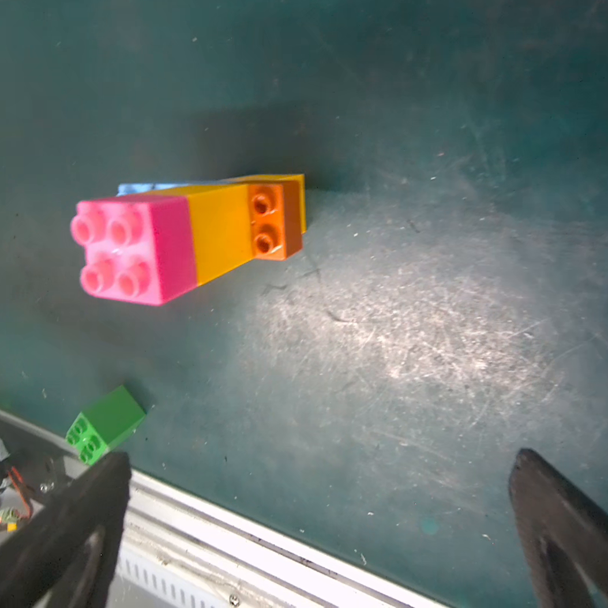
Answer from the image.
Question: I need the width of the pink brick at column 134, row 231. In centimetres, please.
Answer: ~3.7 centimetres

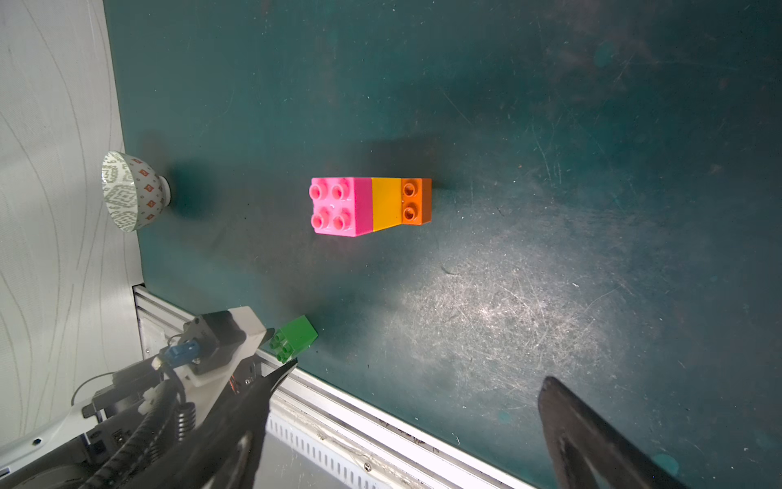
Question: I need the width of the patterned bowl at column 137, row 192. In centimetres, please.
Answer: ~11.3 centimetres

